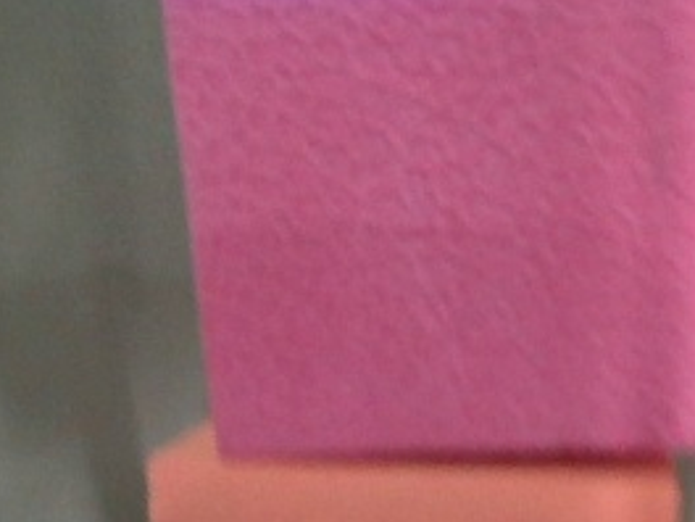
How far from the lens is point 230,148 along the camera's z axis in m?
0.119

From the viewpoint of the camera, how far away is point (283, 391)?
0.397ft

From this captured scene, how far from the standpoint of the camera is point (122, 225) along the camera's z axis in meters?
0.184

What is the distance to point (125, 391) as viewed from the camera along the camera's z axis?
186 mm

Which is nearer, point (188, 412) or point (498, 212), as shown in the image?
point (498, 212)

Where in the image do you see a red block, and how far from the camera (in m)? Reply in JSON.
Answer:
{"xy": [451, 167], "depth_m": 0.113}

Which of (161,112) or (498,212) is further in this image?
(161,112)

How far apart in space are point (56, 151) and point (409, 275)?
9.3 cm

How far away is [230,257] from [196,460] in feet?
0.092

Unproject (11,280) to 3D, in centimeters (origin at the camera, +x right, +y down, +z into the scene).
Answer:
(-5.9, 0.4, 19.0)

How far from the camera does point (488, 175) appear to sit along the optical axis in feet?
0.367

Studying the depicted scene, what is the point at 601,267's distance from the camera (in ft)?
0.359

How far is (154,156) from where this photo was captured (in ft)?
0.595

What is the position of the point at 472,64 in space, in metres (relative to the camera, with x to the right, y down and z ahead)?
(0.014, -0.021, 0.111)

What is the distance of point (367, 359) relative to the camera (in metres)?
0.118
